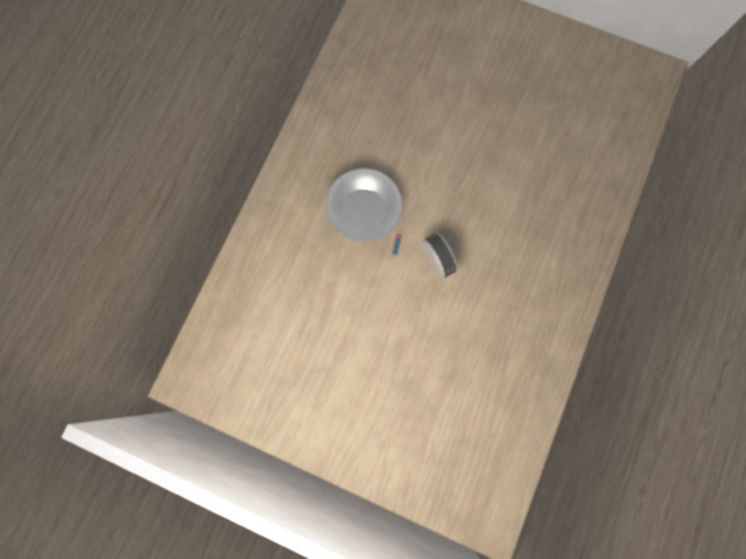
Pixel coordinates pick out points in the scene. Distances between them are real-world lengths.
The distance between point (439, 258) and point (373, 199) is 0.199 m.
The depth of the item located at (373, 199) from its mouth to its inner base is 0.031 m.
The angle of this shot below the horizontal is 79 degrees.
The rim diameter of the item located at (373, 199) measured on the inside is 0.147 m.
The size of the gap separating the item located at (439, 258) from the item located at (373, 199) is 0.059 m.
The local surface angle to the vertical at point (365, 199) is 90 degrees.
